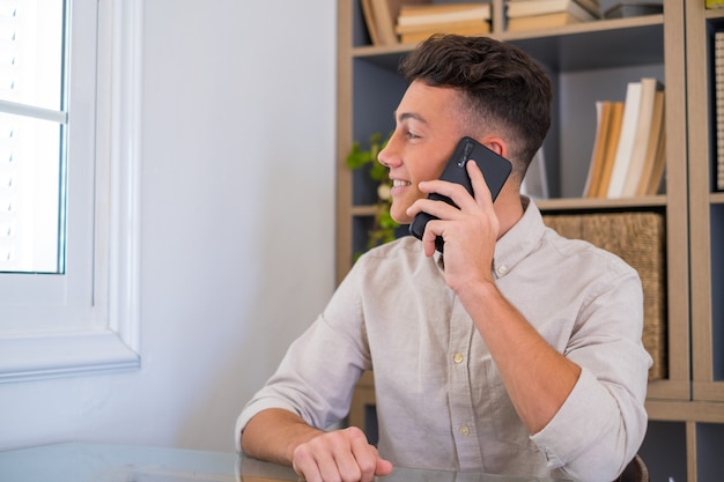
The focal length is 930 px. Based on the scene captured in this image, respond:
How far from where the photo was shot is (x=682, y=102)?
1972 mm

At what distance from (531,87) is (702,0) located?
0.64 metres

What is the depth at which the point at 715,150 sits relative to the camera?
1979mm

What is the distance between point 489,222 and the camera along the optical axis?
1403mm

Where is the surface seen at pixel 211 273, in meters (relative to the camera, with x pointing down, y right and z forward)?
(0.06, -0.30, 1.83)

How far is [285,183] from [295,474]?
982 millimetres

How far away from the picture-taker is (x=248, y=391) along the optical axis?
195 centimetres

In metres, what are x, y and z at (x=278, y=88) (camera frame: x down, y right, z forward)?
(-0.34, -0.19, 2.07)

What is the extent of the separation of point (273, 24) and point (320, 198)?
427mm

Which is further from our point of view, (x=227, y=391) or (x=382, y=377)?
(x=227, y=391)

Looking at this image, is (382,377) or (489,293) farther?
(382,377)

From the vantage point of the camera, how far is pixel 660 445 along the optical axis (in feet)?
7.91

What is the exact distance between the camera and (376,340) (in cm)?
161

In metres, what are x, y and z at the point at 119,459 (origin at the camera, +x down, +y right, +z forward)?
(0.31, -0.34, 1.32)

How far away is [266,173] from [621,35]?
87 cm

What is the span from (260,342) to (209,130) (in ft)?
1.54

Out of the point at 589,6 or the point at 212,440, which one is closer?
the point at 212,440

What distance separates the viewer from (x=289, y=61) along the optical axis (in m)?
2.12

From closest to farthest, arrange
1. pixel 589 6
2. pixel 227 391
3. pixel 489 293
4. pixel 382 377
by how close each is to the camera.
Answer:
pixel 489 293 → pixel 382 377 → pixel 227 391 → pixel 589 6

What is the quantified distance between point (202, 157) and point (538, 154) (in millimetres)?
844

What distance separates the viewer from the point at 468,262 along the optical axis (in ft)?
4.45

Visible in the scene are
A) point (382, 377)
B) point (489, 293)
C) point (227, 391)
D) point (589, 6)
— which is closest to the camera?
point (489, 293)

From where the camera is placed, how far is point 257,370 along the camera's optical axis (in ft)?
6.48
